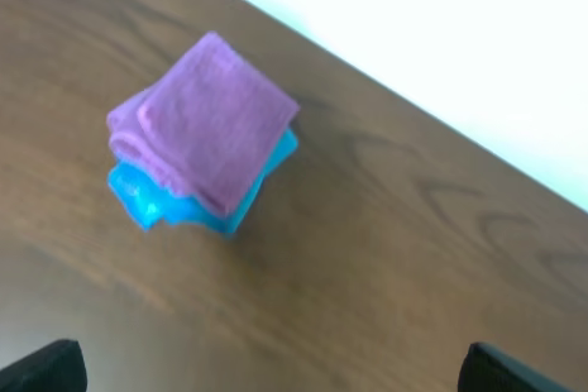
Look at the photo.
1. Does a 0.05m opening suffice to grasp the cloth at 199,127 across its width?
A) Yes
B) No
B
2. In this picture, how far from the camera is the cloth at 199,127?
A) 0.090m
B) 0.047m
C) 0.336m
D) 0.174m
C
